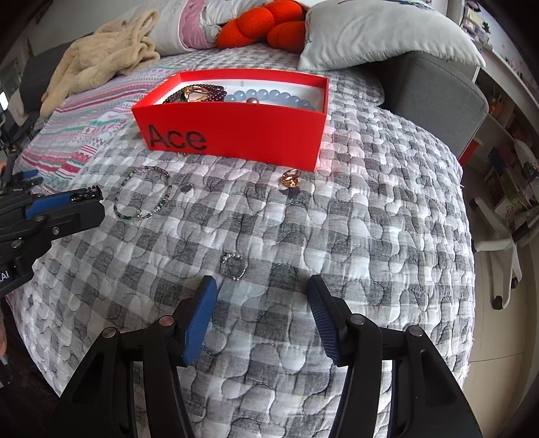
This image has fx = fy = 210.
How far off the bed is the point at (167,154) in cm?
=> 0.0
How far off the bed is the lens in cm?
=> 12.3
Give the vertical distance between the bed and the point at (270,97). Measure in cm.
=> 4.1
